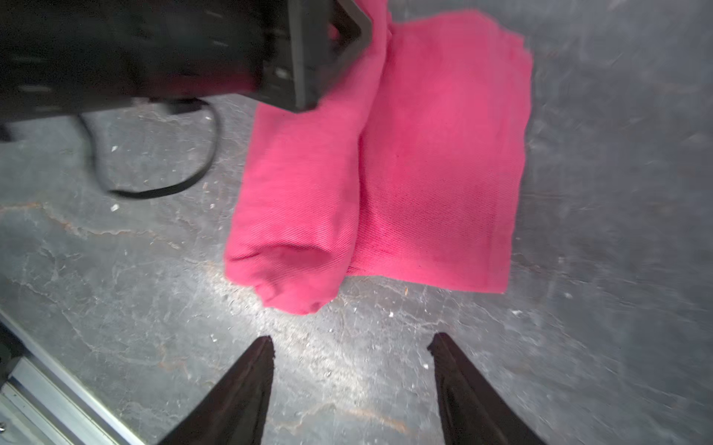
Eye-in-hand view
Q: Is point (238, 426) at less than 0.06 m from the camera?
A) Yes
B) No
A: B
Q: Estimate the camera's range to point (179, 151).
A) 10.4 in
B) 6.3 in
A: A
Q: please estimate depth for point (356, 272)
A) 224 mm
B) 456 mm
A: A
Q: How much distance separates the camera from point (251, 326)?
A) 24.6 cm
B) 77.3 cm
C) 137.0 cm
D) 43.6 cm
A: A
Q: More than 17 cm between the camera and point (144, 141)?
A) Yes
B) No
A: A
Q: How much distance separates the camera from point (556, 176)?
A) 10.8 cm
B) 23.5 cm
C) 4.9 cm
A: B
